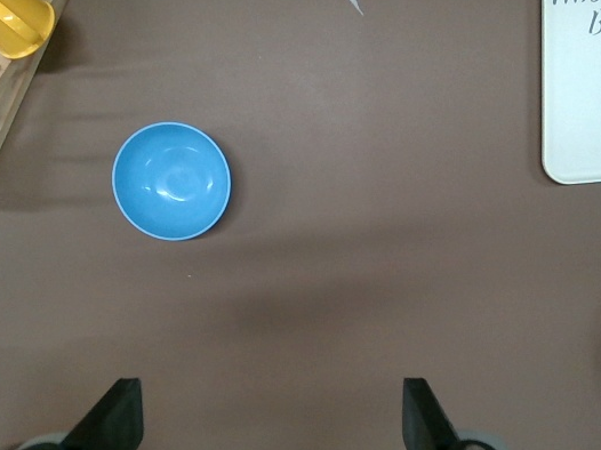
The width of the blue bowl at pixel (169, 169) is 13 centimeters.
